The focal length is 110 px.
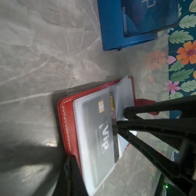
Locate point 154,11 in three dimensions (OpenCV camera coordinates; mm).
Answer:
(56, -83, 130)

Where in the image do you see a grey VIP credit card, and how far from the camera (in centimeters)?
(100, 129), 11.9 centimeters

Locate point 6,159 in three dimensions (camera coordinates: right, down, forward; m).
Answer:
(-0.055, 0.035, 0.055)

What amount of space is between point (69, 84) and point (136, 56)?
0.564 ft

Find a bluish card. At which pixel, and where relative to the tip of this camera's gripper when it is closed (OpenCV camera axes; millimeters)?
[141, 17], offset (66, -132, 39)

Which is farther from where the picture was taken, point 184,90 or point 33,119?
point 184,90

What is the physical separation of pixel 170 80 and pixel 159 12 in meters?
0.550

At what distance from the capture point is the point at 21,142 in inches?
2.44

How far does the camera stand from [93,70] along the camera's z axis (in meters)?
0.122

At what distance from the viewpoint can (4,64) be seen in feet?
0.176

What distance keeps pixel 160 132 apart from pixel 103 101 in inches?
2.28

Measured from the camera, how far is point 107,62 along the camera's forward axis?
144 mm

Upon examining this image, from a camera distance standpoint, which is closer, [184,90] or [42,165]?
[42,165]

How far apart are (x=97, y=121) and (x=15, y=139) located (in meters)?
0.076

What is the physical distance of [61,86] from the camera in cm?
8.7

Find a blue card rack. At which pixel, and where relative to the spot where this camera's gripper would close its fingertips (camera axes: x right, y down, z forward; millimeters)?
[124, 40], offset (49, -111, 40)

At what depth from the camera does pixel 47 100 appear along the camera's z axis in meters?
0.077

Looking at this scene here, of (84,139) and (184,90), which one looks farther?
(184,90)

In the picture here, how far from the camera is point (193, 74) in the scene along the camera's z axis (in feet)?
1.868

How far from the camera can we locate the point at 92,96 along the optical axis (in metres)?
0.109
